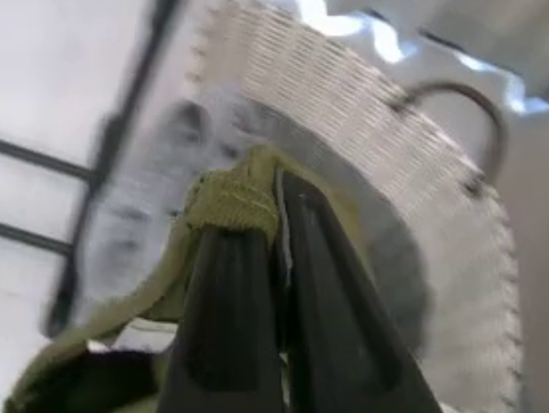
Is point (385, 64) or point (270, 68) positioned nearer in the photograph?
point (270, 68)

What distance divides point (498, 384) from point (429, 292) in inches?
7.80

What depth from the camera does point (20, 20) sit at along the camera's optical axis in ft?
3.76

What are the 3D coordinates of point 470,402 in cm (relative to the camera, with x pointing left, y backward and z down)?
(-19.8, -67.4, 19.9)

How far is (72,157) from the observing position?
1.06m

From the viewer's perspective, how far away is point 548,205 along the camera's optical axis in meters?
1.34

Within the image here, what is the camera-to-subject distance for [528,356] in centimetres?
125.1

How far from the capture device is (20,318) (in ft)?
2.97

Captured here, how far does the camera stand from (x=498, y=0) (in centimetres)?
150.4

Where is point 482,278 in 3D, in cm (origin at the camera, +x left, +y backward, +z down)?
(-23.5, -76.1, 8.3)

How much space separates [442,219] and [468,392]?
0.715 feet

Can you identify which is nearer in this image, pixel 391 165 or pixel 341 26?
pixel 391 165

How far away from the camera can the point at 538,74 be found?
166.6 cm

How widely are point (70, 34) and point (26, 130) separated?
23.7 cm

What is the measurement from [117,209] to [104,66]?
0.68 m

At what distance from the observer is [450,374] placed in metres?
0.73

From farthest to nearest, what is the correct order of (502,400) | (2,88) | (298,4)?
(298,4), (2,88), (502,400)

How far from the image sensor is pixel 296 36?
805mm

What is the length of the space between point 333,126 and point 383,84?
10.2 cm

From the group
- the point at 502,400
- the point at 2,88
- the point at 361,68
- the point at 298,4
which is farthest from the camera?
the point at 298,4

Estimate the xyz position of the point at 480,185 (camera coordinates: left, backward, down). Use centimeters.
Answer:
(-23.3, -76.1, -2.3)

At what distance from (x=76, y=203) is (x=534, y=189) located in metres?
0.93
